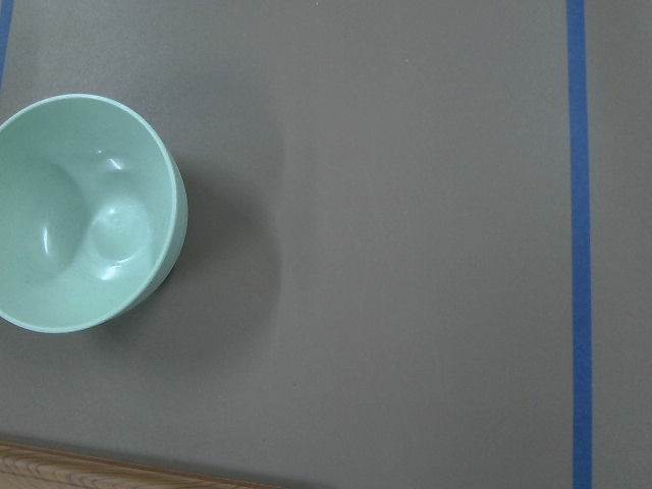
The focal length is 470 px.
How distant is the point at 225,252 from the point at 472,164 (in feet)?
0.542

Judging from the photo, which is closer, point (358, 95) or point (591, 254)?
point (591, 254)

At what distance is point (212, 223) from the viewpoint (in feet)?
1.021

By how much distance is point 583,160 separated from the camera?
0.927 feet

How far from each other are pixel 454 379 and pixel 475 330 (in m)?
0.031

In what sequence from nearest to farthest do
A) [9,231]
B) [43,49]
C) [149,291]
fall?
1. [149,291]
2. [9,231]
3. [43,49]

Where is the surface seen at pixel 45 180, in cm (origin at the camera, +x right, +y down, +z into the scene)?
(-18.0, -4.3, 30.2)

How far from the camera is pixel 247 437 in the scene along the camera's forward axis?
0.290 metres

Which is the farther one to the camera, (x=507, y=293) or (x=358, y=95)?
(x=358, y=95)

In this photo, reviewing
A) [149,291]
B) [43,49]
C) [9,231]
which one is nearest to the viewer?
[149,291]

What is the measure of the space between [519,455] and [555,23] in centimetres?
26.2

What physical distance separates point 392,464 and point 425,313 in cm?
8.9

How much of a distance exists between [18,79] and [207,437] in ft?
0.959

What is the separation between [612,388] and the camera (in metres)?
0.264

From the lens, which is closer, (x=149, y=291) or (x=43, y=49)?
(x=149, y=291)

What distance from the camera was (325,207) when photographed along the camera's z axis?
0.991 ft

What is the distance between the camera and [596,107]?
0.937 ft

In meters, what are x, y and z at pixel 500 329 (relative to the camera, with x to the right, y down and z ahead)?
(0.102, 0.048, 0.277)

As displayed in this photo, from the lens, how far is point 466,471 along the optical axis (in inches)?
10.60

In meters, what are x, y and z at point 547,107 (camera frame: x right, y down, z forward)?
(0.135, -0.086, 0.290)

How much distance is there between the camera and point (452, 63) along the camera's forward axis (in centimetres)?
30.2

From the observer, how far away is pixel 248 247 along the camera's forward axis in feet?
1.004

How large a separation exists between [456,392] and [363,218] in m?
0.118
